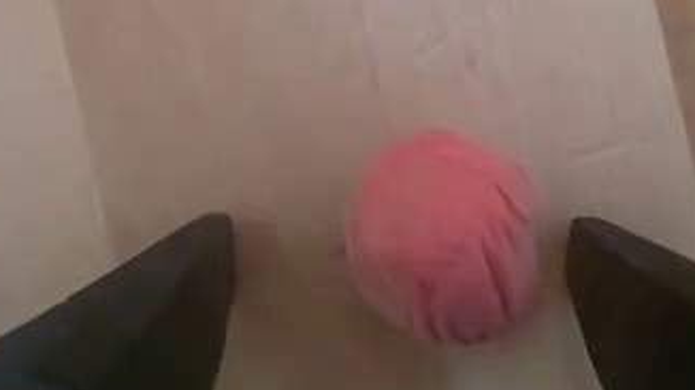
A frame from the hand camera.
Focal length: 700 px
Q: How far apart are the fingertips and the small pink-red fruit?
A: 1.3 cm
